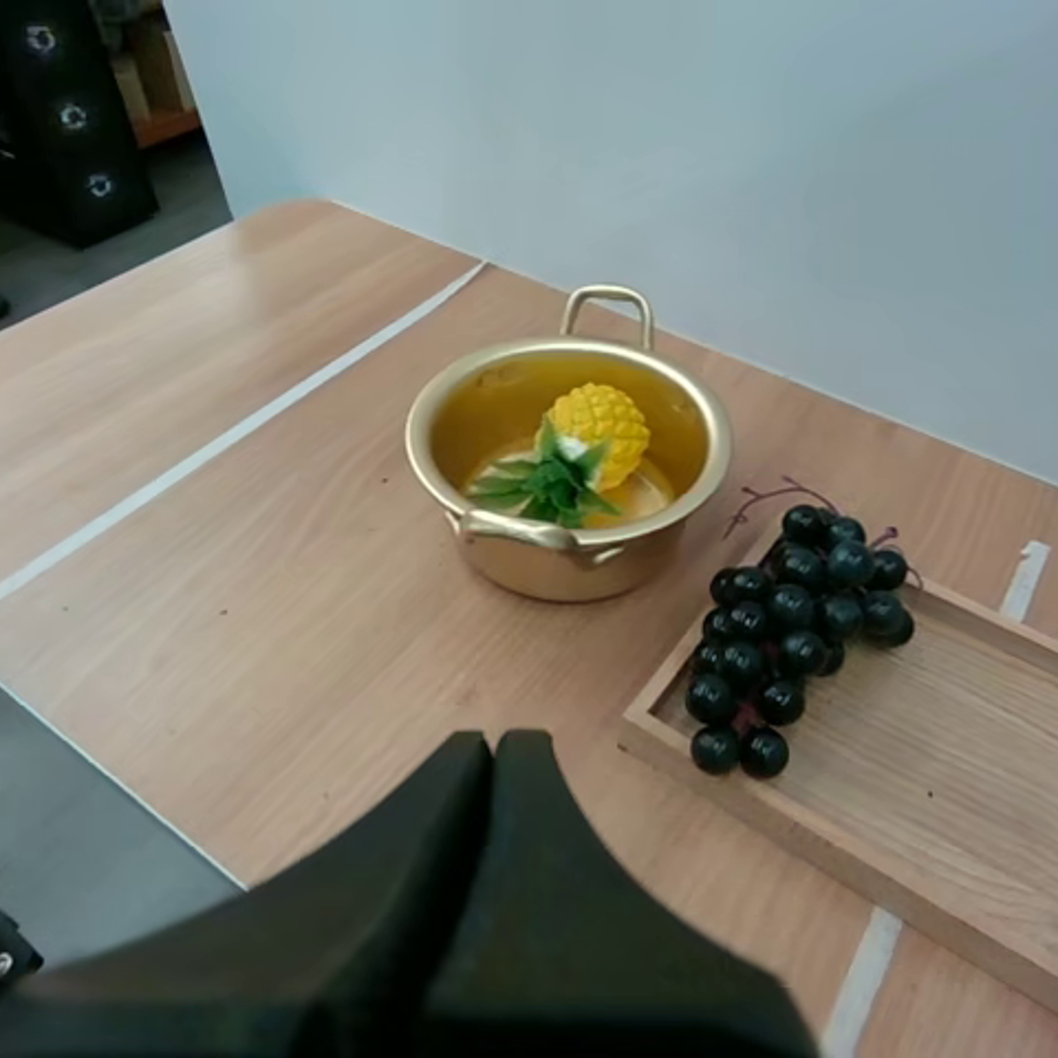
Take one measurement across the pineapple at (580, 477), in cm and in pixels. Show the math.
Physical size ~ 5.9 cm
Edge pixels: (537, 434), (615, 512)
Apparent size = sqrt((615 - 537)**2 + (512 - 434)**2) = 110 px
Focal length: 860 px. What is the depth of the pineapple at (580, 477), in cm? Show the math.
Distance = focal length * physical size / apparent size = 860 * 5.9 / 110 = 46.1 cm
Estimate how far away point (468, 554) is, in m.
0.444
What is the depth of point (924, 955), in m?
0.331
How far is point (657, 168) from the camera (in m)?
0.549
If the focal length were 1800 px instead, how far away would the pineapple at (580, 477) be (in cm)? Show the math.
Distance = focal length * physical size / apparent size = 1800 * 5.9 / 110 = 96.5 cm
